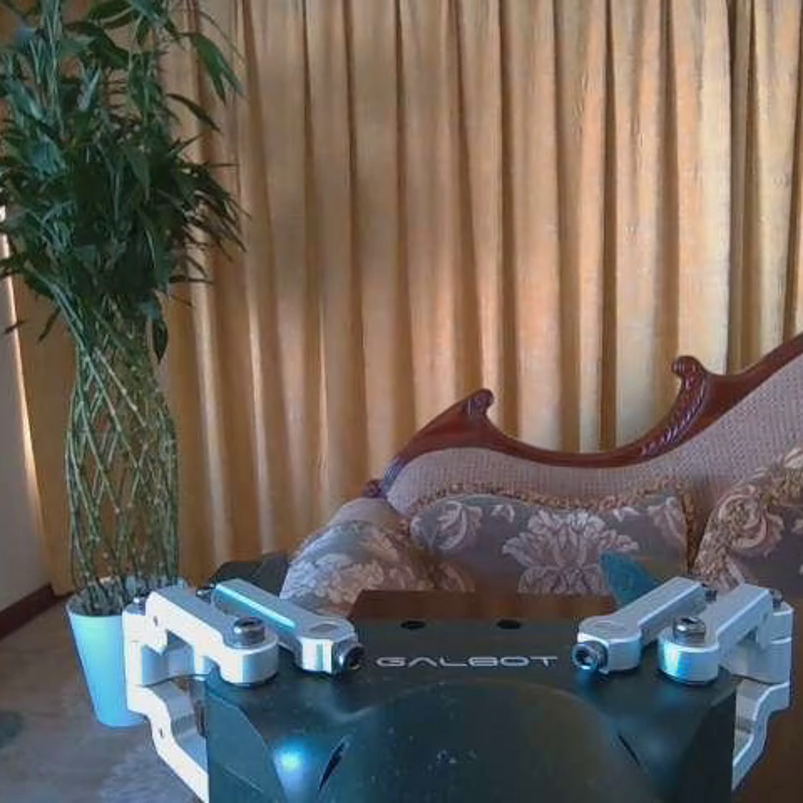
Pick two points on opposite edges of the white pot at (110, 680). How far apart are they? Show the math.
Real size ≈ 32.8 cm
Opposite edges: (94, 616), (122, 727)
Size in pixels = √((122 − 94)² + (727 − 616)²) = 114 px
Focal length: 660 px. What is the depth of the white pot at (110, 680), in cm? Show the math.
Distance = focal length × real size / size in pixels = 660 × 32.8 / 114 = 189.9 cm
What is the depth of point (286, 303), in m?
2.424
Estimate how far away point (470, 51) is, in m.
2.226
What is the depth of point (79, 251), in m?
1.662
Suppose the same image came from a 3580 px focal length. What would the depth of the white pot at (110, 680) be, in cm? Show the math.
Distance = focal length × real size / size in pixels = 3580 × 32.8 / 114 = 1030.0 cm
